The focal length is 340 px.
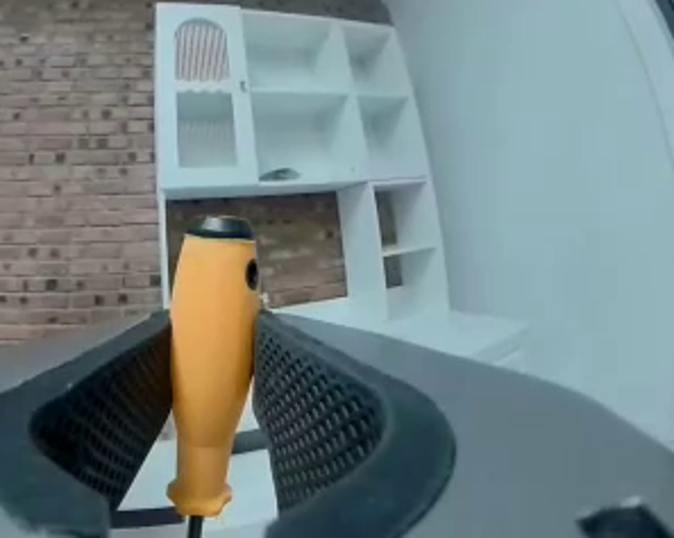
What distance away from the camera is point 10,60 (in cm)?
74.7

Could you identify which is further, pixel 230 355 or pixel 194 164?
pixel 194 164

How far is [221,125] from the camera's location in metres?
0.953

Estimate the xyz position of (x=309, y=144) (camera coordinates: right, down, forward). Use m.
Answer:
(-0.094, -0.501, 1.351)

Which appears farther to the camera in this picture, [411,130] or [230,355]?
[411,130]

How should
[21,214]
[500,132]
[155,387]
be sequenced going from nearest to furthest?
1. [155,387]
2. [21,214]
3. [500,132]

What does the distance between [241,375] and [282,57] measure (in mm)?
1467

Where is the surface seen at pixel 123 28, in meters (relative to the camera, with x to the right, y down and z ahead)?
(-0.841, -0.965, 0.972)

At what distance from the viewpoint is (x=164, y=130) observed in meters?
0.836

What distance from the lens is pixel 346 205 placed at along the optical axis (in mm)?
1357

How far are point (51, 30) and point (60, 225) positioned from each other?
84.8 cm

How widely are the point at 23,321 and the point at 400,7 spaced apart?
2282 mm

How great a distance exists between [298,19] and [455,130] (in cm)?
85.8

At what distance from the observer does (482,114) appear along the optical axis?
1.376 m

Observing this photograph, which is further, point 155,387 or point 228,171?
point 228,171

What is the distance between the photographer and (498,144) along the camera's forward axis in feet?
4.448

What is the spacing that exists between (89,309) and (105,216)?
346mm

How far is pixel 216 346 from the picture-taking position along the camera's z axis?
10.4cm

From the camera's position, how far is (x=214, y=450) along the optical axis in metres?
0.122

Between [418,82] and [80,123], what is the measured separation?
62.82 inches

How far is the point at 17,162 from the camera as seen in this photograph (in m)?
0.837

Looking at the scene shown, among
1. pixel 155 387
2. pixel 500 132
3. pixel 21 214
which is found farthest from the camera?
pixel 500 132

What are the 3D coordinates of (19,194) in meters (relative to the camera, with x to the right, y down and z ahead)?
(-1.107, -0.188, 0.860)
